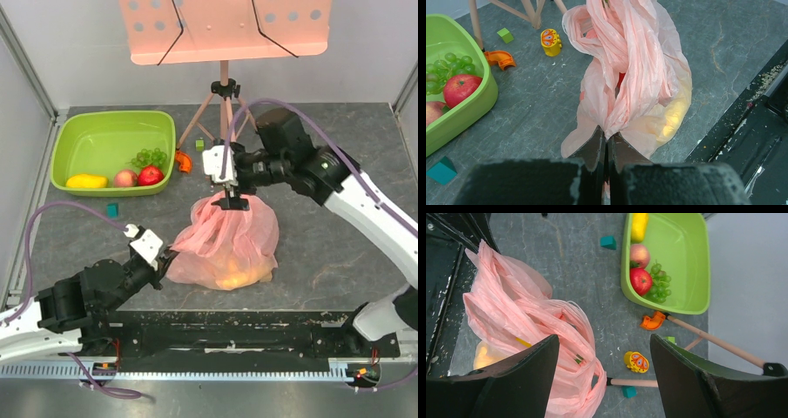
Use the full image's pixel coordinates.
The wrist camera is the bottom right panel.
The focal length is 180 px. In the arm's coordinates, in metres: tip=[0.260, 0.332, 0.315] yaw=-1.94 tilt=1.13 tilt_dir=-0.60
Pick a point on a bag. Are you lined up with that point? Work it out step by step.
Bag: pixel (532, 320)
Where the gripper would land if lowered straight down: (580, 341)
Gap right in the image ≈ -0.051 m
Gap up in the image ≈ 0.020 m
Image right, in the arm's axes = (cos(yaw), sin(yaw)) = (cos(-1.94), sin(-1.94)) = (-0.361, -0.933)
Image up, in the arm's axes = (-sin(yaw), cos(yaw)) = (0.933, -0.361)
Move = gap right · image right + gap up · image up = -0.051 · (-0.361, -0.933) + 0.020 · (0.933, -0.361) = (0.037, 0.040) m
Goal = tip + move = (0.260, 0.332) + (0.037, 0.040) = (0.297, 0.372) m
Length of the move = √(0.037² + 0.040²) = 0.054 m
Lined up (within 0.02 m)? 0.054 ≥ 0.02, so no
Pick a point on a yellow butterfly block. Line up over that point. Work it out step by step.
Yellow butterfly block: pixel (636, 361)
Where the gripper would land if lowered straight down: (580, 341)
Gap right in the image ≈ 0.217 m
Gap up in the image ≈ -0.037 m
Image right, in the arm's axes = (cos(yaw), sin(yaw)) = (cos(-1.94), sin(-1.94)) = (-0.361, -0.933)
Image up, in the arm's axes = (-sin(yaw), cos(yaw)) = (0.933, -0.361)
Move = gap right · image right + gap up · image up = 0.217 · (-0.361, -0.933) + (-0.037) · (0.933, -0.361) = (-0.113, -0.189) m
Goal = tip + move = (0.260, 0.332) + (-0.113, -0.189) = (0.147, 0.143) m
Length of the move = √((-0.113)² + (-0.189)²) = 0.220 m
Already lined up (within 0.02 m)? 0.220 ≥ 0.02, so no
